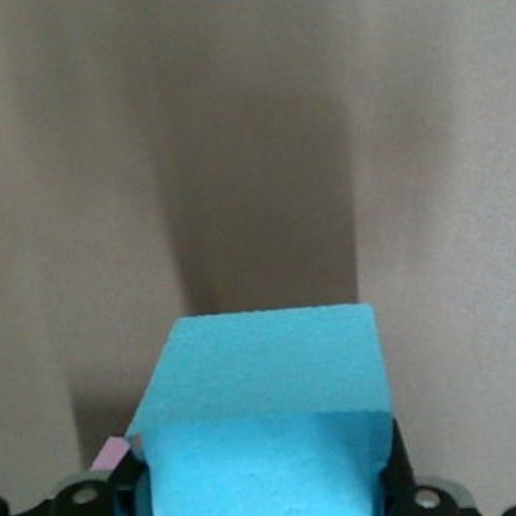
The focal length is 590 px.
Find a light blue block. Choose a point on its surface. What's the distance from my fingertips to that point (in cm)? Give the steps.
Where the fingertips would meet: at (274, 464), depth ≈ 16.4 cm
Light blue block: at (261, 421), depth ≈ 12.4 cm
Forward = object depth - fingertip depth = 12.4 - 16.4 = -4.0 cm
Right of the fingertips ≈ 0.0 cm
Down from the fingertips ≈ -2.4 cm
Distance = sqrt(forward^2 + right^2 + down^2) = sqrt((-4.0)^2 + 0.0^2 + (-2.4)^2) = 4.7 cm
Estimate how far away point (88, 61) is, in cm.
19.7
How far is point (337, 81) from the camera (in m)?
0.184
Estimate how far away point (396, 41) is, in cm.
17.7
